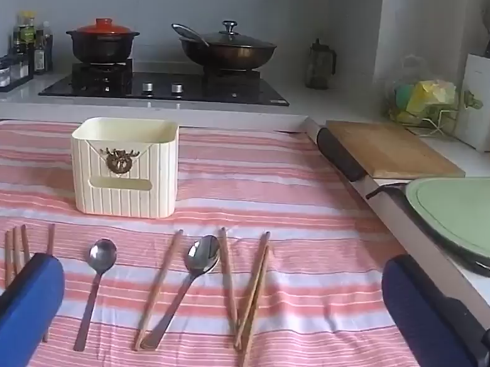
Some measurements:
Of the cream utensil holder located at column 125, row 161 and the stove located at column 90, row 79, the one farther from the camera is the stove.
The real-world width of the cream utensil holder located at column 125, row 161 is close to 163mm.
